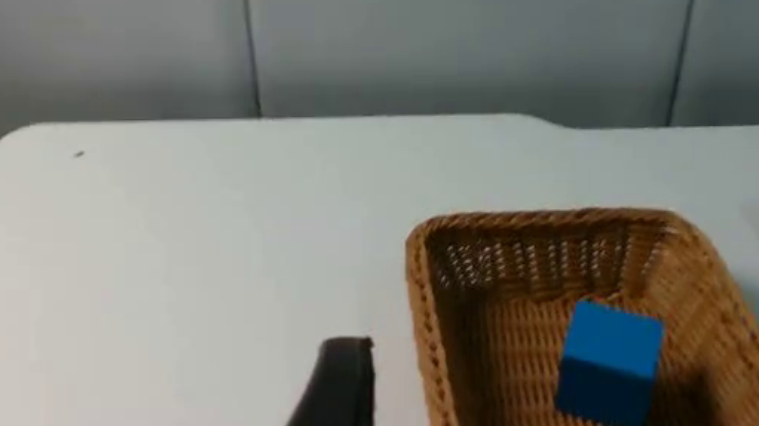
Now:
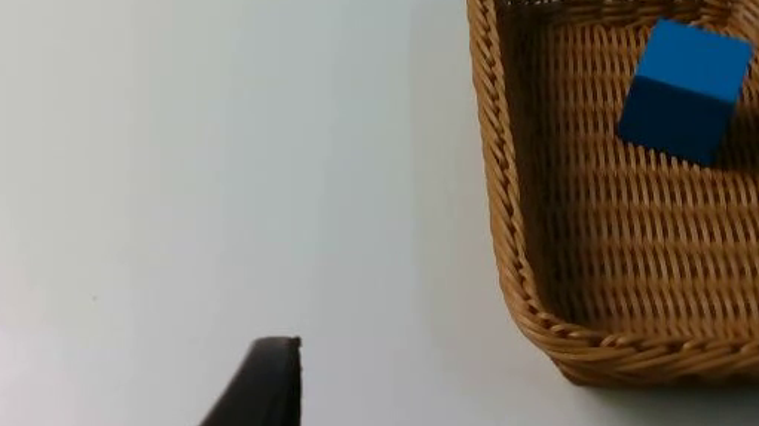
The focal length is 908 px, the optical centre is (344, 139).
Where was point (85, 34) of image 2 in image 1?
[55, 333]
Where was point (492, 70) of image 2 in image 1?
[434, 354]
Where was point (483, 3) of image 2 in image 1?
[422, 291]
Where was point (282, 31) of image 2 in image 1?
[242, 319]
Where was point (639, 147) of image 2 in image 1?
[577, 418]
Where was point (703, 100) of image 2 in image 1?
[625, 375]
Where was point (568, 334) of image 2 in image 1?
out of view
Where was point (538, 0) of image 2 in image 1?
[473, 280]
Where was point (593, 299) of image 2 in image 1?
out of view
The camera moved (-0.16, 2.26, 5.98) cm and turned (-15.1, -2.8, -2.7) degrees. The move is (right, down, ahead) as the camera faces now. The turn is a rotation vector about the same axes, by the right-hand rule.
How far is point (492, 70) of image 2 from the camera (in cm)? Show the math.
Match in image 1: (434, 354)
Lens distortion: small
With the camera's turn undone = (434, 354) rotated by (15.1, 2.8, 2.7) degrees = (472, 116)
Parallax in y = 116 - 70 = 46 px
Pixels from centre = 116 - 139 = -23 px
Depth = (focal length × move down - pixels from centre × move ahead) / parallax = (908 × 2.26 - (-23) × 5.98) / 46 = (2052.08 - (-137.54)) / 46 = 2189.62 / 46 = 47.6 cm
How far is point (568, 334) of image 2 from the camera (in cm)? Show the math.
Match in image 1: out of view, so can't triangulate
Estimated depth ≈ 37.5 cm
